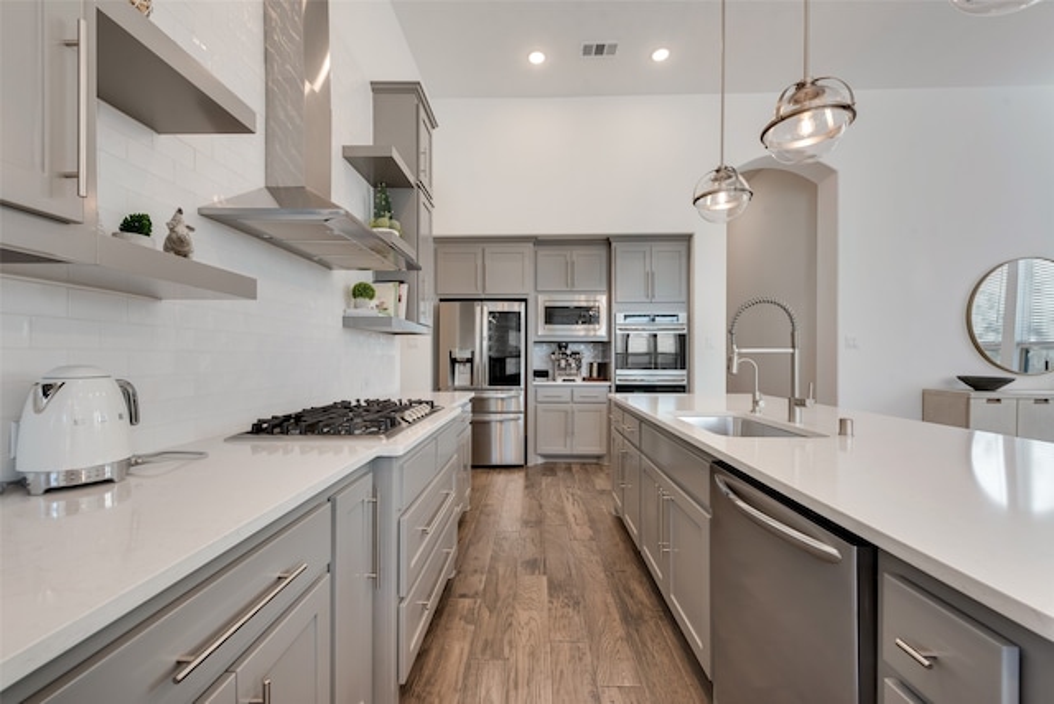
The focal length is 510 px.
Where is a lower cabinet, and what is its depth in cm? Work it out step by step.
Position in the image: (672, 531)
Opposite edges: (646, 426), (705, 670)
Size in the image = sqrt((705 - 646)^2 + (670 - 426)^2) = 251 px
Real size: about 79.3 cm
Distance = focal length * real size / size in the image = 510 * 79.3 / 251 = 161.1 cm
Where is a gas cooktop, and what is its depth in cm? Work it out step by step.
Position in the image: (343, 421)
Opposite edges: (228, 439), (440, 409)
Size in the image = sqrt((440 - 228)^2 + (439 - 409)^2) = 214 px
Real size: about 61.7 cm
Distance = focal length * real size / size in the image = 510 * 61.7 / 214 = 147.0 cm
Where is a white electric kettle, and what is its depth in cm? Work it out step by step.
Position in the image: (76, 429)
Opposite edges: (27, 487), (121, 380)
Size in the image = sqrt((121 - 27)^2 + (487 - 380)^2) = 142 px
Real size: about 25.6 cm
Distance = focal length * real size / size in the image = 510 * 25.6 / 142 = 91.9 cm
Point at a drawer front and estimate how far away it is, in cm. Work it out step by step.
Position in the image: (425, 599)
Opposite edges: (399, 683), (455, 521)
Size in the image = sqrt((455 - 399)^2 + (683 - 521)^2) = 171 px
Real size: about 51.4 cm
Distance = focal length * real size / size in the image = 510 * 51.4 / 171 = 153.3 cm
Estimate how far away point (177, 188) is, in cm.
127.6
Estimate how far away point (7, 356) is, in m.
0.94
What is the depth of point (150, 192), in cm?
120.5
